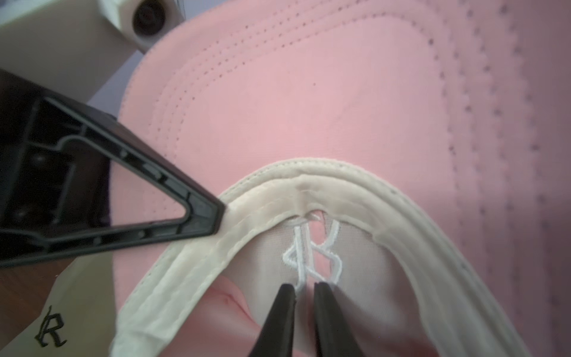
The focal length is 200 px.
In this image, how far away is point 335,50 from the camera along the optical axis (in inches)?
2.85

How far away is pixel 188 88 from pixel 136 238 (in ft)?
0.213

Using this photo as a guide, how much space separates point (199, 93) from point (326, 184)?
0.220ft

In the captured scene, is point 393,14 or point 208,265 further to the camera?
point 208,265

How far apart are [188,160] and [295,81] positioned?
0.057m

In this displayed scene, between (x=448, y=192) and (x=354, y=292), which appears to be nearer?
(x=448, y=192)

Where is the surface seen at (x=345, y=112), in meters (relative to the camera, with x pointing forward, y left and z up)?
(0.072, -0.018, 0.022)

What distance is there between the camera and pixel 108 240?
85mm

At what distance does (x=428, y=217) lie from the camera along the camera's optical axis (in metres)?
0.065

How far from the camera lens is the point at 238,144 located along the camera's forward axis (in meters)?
0.087

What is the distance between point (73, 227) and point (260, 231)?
0.258 feet

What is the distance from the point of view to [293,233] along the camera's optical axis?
0.303 ft

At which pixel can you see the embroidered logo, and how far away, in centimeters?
(311, 250), 9.1 centimeters

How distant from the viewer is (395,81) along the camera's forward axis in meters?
0.070

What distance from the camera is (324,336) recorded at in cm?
6.4

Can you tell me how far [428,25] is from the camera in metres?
0.061

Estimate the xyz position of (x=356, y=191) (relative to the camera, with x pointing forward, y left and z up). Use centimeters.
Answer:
(7.3, -2.2, -0.4)
